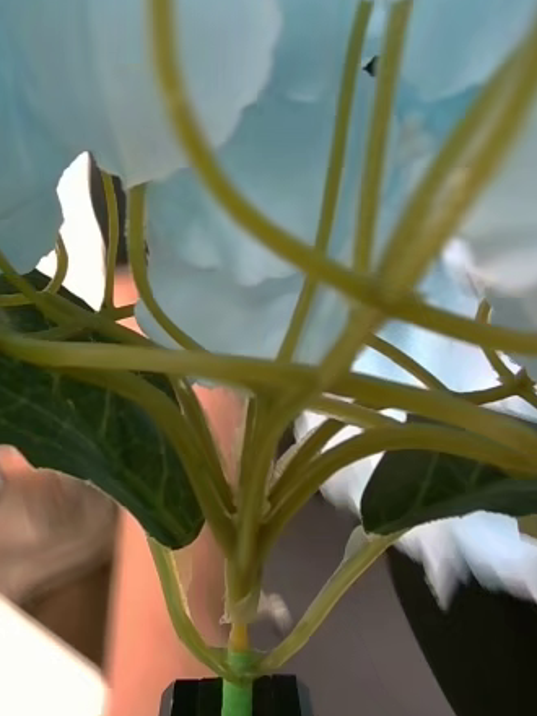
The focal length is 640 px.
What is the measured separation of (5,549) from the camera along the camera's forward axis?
133.5 centimetres

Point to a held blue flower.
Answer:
[329,52]

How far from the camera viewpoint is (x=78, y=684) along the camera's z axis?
738mm

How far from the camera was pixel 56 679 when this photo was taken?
0.762 metres

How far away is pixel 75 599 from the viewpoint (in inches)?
49.39
